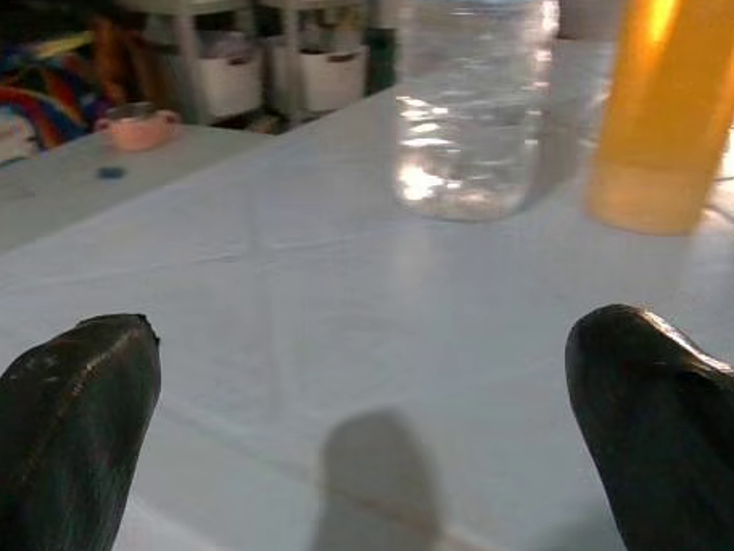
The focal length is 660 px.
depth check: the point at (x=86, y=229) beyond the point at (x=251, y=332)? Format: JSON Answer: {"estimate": true}
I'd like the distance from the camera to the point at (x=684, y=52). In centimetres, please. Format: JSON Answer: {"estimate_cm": 26.4}
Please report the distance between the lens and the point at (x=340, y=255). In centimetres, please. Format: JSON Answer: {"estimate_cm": 27.5}
